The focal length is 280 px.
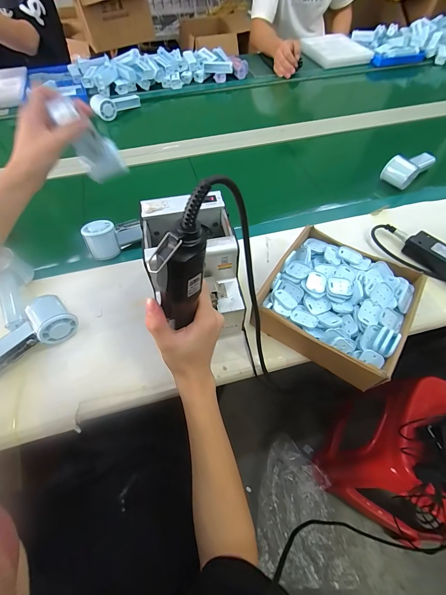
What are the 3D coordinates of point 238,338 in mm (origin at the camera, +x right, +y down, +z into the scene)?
(26, 66, 447)

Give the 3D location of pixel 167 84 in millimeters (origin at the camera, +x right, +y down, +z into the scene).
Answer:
(-189, -723, 941)

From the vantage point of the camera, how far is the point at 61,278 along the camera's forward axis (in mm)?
512

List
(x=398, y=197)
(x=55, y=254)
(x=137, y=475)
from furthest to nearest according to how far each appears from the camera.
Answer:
(x=55, y=254) > (x=398, y=197) > (x=137, y=475)

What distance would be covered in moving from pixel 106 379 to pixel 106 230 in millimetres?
264

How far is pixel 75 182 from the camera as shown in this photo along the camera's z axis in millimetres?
684

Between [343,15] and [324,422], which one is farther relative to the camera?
[343,15]

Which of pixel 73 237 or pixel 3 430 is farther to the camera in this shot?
pixel 73 237

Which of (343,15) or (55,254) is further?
(343,15)

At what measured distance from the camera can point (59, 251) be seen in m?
0.680

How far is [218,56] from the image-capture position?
3.103 ft

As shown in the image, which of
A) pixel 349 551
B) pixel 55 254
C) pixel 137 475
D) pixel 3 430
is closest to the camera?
pixel 3 430

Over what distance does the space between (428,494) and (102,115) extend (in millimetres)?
1236

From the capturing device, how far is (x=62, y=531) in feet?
1.215

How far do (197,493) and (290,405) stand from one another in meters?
0.819

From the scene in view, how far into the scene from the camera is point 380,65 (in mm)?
971

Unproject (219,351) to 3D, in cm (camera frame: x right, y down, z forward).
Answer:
(-0.5, 8.4, 43.4)

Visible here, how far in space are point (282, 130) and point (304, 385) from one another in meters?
0.901

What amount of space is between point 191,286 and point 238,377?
0.729ft

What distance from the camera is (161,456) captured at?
1.463 ft

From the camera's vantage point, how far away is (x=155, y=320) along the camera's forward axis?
0.901 ft

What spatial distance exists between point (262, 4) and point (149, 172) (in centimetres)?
93.9

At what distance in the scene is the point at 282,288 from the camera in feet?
1.486
